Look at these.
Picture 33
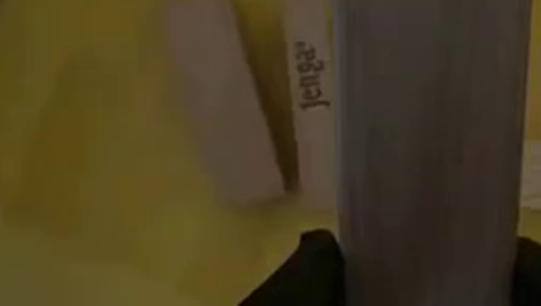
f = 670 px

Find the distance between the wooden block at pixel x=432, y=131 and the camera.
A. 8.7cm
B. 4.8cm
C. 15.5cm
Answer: A.
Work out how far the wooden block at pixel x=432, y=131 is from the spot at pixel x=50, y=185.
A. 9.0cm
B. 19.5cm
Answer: B.
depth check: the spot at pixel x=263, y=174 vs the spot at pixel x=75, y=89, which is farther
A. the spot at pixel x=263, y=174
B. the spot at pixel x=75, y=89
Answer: B.
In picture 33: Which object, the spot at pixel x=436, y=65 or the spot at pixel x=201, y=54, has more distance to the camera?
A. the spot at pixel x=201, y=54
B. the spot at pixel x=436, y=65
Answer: A.
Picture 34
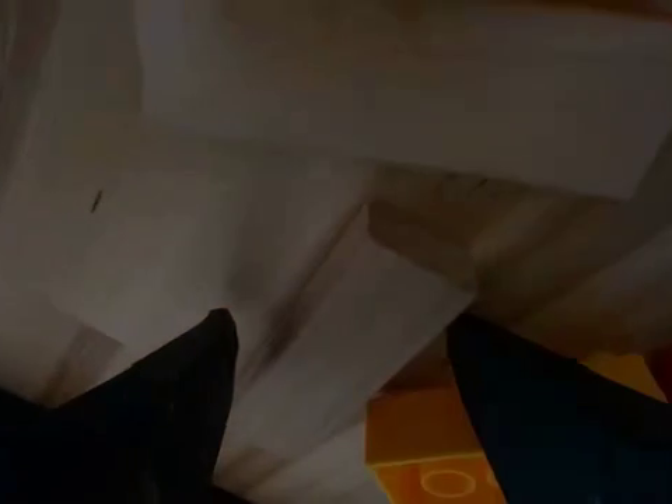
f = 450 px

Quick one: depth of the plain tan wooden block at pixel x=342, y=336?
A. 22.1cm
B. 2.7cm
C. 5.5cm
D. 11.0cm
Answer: D.
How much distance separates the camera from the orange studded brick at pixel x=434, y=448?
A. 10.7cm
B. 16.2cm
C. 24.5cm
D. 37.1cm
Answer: A.
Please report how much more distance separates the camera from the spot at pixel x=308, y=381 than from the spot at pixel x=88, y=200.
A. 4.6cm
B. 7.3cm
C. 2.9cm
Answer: C.
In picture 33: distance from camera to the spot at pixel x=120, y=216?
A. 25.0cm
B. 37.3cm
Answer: A.
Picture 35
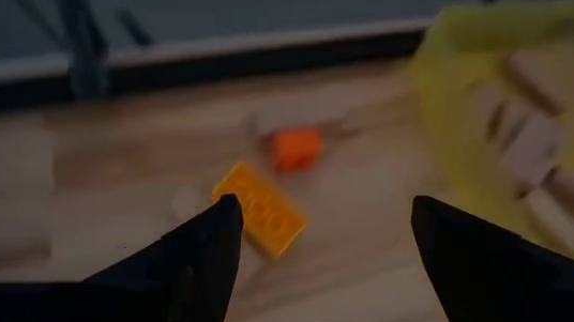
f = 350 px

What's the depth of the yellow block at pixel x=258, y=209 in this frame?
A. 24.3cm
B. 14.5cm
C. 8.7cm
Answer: A.
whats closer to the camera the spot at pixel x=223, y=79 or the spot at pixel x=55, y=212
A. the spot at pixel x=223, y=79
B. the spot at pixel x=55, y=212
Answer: B.
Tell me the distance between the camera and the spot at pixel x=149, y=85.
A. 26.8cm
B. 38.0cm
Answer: A.
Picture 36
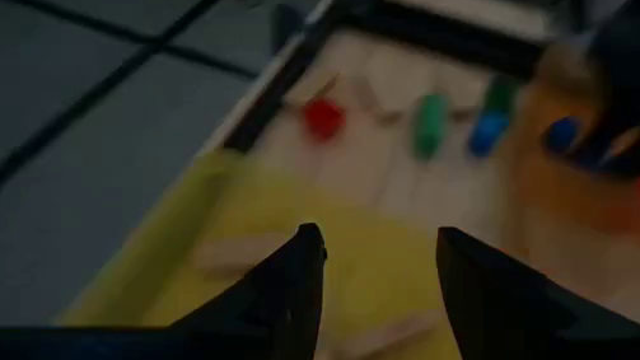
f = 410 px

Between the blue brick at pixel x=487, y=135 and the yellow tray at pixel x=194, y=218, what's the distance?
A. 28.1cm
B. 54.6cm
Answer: A.
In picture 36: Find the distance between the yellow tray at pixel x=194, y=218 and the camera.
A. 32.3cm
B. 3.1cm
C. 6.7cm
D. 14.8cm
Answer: A.
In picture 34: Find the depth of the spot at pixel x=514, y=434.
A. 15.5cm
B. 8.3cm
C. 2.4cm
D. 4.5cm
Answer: B.
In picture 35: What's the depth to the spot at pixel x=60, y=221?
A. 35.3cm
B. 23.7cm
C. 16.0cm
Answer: B.
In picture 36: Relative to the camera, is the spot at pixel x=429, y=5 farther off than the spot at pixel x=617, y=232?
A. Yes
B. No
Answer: A.
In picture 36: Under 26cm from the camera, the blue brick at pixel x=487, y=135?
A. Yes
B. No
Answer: B.
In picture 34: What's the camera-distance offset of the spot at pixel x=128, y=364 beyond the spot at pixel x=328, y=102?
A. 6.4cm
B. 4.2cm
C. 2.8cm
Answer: A.
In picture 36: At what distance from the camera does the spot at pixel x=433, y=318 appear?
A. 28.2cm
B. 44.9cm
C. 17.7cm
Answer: A.
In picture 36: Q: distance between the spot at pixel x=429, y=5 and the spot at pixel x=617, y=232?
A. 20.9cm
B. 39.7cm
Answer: B.
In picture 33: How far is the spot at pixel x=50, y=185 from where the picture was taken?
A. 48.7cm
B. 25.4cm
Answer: B.
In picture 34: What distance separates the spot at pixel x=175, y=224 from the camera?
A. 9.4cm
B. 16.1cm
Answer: A.
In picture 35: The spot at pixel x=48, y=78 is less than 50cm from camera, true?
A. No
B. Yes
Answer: B.
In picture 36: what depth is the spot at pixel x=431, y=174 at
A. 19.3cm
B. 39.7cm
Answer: B.
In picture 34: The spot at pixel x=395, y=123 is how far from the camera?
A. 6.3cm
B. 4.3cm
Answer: A.
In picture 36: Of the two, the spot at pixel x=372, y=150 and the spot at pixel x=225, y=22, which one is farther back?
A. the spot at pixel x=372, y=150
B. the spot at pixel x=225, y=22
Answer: B.
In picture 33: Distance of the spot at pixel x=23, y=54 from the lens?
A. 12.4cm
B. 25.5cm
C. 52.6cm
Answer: B.
